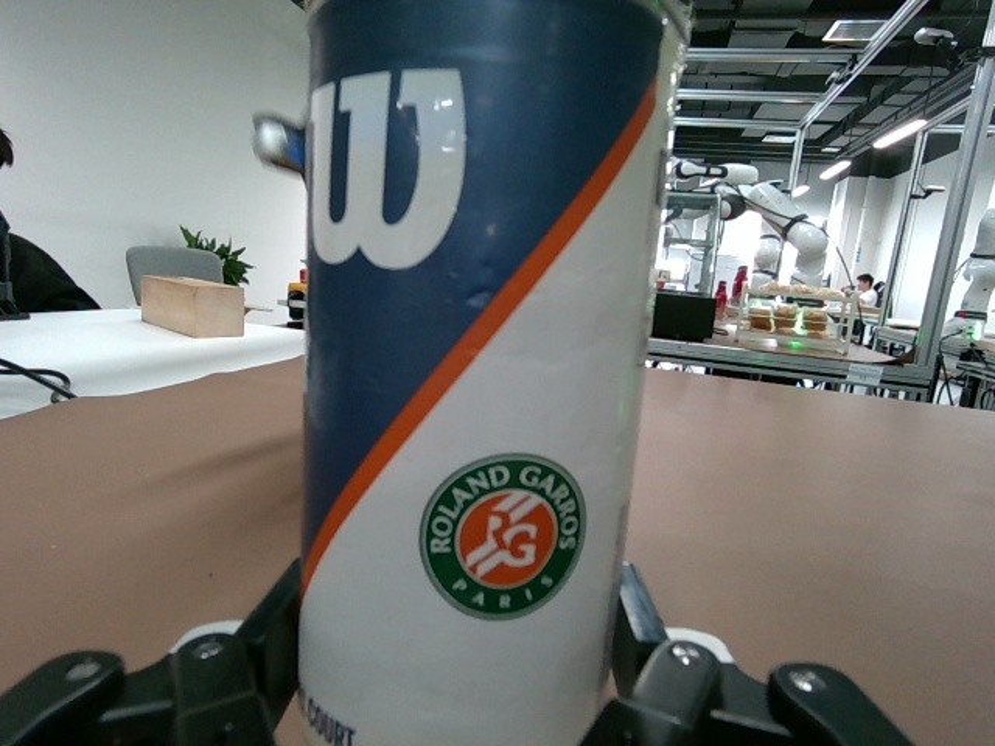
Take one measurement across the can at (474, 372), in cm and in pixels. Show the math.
True size ≈ 6.2 cm
Opposite edges: (306, 370), (641, 374)
Size in pixels = √((641 - 306)² + (374 - 370)²) = 335 px
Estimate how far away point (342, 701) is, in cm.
11.4
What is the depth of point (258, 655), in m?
0.118
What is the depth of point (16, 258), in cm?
139.0
